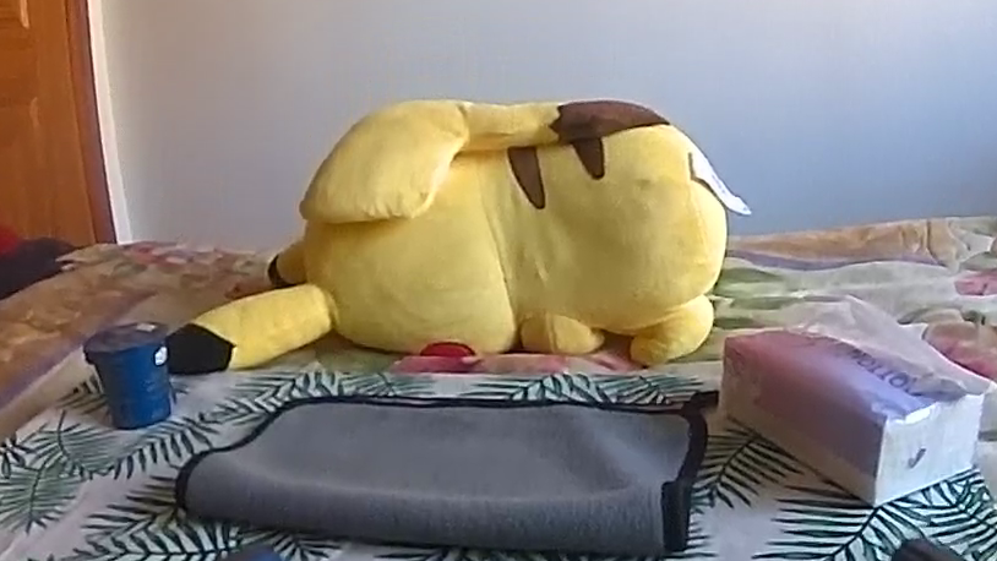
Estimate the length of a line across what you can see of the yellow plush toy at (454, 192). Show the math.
Actual size ≈ 21.1 cm
Edge pixels: (453, 101), (458, 341)
Apparent size = √((458 − 453)² + (341 − 101)²) = 240 px
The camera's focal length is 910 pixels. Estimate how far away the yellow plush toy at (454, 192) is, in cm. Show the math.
Depth = focal length × actual size ÷ apparent size = 910 × 21.1 ÷ 240 = 80.0 cm
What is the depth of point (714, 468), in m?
0.530
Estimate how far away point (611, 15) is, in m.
1.656
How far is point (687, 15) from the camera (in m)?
1.634
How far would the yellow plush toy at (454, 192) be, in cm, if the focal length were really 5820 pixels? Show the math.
Depth = focal length × actual size ÷ apparent size = 5820 × 21.1 ÷ 240 = 511.7 cm
